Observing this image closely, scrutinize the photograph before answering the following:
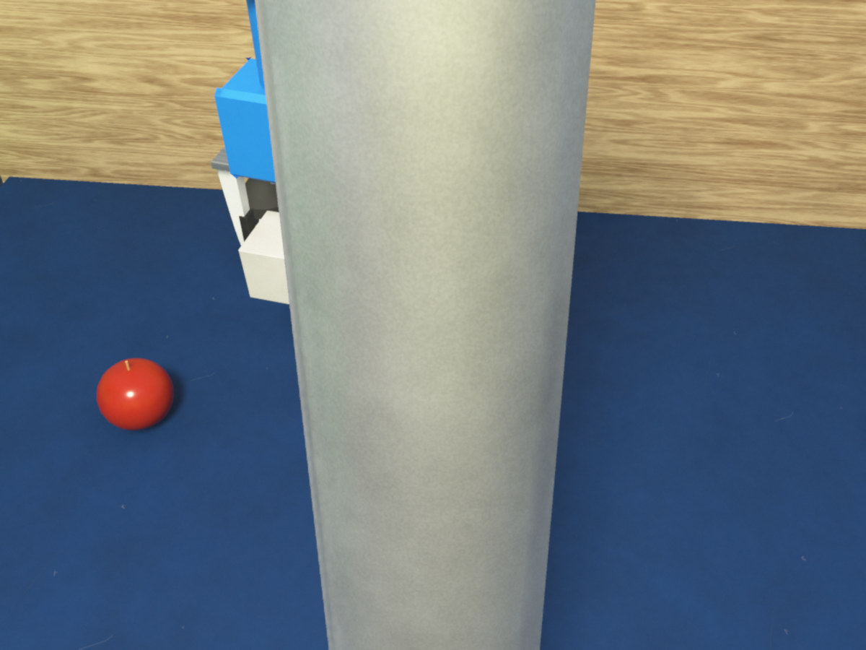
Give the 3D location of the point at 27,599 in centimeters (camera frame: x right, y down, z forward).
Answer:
(-32.5, 21.9, 67.9)

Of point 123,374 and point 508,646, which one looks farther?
point 123,374

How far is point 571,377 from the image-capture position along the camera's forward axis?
892mm

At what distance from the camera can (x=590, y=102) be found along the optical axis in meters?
1.038

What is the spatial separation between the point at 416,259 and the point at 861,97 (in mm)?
1008

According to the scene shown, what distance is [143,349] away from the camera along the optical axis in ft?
2.979

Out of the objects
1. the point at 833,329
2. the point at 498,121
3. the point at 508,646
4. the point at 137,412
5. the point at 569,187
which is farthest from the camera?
the point at 833,329

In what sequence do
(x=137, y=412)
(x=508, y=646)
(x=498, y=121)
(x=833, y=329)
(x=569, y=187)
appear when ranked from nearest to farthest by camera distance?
(x=498, y=121) → (x=569, y=187) → (x=508, y=646) → (x=137, y=412) → (x=833, y=329)

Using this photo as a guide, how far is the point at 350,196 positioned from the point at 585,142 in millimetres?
943

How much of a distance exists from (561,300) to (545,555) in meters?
0.091

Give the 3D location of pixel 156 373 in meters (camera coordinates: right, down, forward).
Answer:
(-0.260, 0.046, 0.799)

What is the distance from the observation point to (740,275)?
1037mm

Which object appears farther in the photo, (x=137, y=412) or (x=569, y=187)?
(x=137, y=412)

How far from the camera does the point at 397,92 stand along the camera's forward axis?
0.160 metres

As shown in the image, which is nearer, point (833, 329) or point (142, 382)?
point (142, 382)

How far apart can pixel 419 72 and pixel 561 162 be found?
4.0cm

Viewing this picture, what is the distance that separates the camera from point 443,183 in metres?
0.170

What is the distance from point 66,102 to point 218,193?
21.7cm

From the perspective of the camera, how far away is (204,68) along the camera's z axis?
1.045m

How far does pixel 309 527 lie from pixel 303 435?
108 millimetres

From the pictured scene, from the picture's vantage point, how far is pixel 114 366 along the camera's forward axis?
79.9cm

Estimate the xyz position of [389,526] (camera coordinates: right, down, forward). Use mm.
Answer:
(-11, 53, 222)

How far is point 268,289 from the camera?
1.987ft
